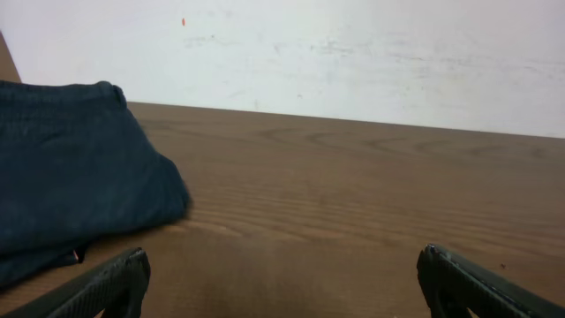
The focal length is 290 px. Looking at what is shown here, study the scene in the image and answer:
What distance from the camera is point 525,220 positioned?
382mm

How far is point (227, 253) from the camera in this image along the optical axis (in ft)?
0.976

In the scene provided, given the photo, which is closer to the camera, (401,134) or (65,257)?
(65,257)

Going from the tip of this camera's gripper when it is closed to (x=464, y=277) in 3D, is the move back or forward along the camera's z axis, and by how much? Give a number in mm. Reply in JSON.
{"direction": "back", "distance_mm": 23}

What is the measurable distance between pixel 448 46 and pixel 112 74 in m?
0.669

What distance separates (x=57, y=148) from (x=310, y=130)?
15.85 inches

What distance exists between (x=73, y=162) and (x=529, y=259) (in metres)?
0.490

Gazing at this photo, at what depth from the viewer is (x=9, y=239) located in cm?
20.6

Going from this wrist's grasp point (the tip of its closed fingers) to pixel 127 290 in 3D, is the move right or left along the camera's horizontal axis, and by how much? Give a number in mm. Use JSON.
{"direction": "left", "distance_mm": 45}

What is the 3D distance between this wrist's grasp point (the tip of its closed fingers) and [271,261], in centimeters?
21.1

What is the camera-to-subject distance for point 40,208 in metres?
0.227

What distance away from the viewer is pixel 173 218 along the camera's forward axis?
31.2cm

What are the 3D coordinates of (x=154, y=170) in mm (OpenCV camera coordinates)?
(-137, 11, 298)

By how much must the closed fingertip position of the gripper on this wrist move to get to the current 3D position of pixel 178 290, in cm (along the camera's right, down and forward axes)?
(-9.5, 8.4, 16.2)

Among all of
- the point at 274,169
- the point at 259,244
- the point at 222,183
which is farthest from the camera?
the point at 274,169

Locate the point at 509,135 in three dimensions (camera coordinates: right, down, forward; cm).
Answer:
(49.5, -5.2, 62.4)

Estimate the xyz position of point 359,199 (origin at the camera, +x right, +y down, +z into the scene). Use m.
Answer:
(0.102, 0.055, 0.393)

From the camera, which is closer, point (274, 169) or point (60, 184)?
point (60, 184)

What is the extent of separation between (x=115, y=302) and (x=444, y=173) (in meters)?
0.494

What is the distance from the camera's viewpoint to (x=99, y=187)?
26.1cm

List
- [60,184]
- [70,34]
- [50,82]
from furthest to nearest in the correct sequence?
1. [50,82]
2. [70,34]
3. [60,184]

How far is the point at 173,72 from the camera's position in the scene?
58.2 cm

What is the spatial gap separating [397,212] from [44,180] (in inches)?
14.89

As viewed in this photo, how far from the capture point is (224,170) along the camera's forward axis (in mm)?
423

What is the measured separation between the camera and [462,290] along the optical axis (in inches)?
2.89

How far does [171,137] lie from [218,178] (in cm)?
15.2

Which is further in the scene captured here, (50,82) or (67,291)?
(50,82)
